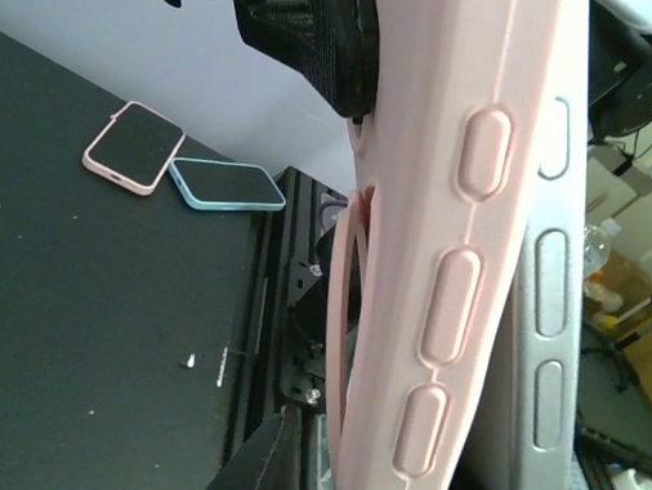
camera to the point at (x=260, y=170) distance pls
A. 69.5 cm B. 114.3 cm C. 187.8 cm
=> A
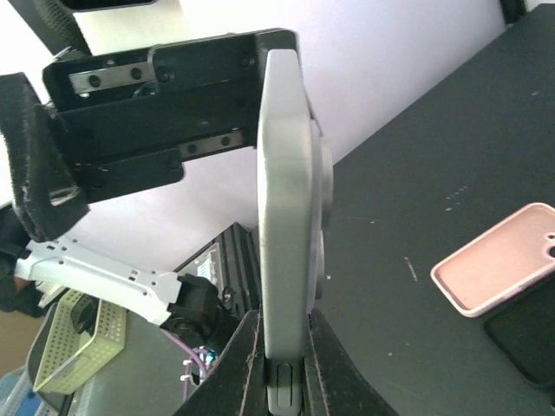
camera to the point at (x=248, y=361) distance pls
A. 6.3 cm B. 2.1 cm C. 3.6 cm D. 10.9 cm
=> A
